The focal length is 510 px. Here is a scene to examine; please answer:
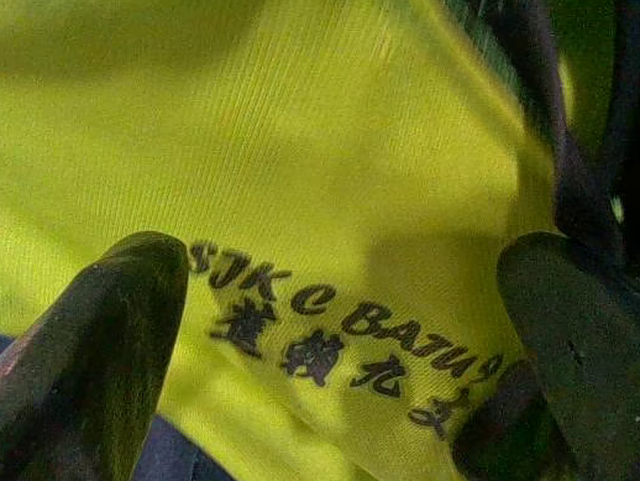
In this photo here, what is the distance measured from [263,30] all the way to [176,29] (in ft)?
0.047

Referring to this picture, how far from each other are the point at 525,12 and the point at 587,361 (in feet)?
0.176

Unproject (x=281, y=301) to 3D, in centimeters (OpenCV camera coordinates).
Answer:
(-1.0, 1.5, 13.0)

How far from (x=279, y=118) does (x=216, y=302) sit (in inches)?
2.43

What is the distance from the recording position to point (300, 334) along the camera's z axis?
136 millimetres

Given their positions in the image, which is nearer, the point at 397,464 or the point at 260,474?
the point at 397,464

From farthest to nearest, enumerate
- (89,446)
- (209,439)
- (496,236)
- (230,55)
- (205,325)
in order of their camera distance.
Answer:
(209,439)
(205,325)
(496,236)
(230,55)
(89,446)

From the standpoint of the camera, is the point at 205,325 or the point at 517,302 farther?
the point at 205,325

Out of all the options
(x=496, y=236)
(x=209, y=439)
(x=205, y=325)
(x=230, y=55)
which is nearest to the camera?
(x=230, y=55)

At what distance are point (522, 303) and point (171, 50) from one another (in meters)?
0.076

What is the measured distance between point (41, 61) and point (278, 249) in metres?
0.061

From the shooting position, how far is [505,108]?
0.292 ft

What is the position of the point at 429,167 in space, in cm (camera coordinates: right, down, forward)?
(2.1, -1.4, 9.8)

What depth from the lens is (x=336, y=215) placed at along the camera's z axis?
11.1cm

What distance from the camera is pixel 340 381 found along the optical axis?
141mm

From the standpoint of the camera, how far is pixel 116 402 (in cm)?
6.9

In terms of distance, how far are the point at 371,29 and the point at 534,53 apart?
0.089 ft

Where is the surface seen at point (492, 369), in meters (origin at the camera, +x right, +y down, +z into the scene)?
(0.042, 0.031, 0.122)

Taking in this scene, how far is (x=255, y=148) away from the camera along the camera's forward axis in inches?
3.84

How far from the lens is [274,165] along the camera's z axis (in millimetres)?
100

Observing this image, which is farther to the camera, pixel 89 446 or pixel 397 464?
pixel 397 464

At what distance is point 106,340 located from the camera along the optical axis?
66 millimetres

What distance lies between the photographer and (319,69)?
8.5cm
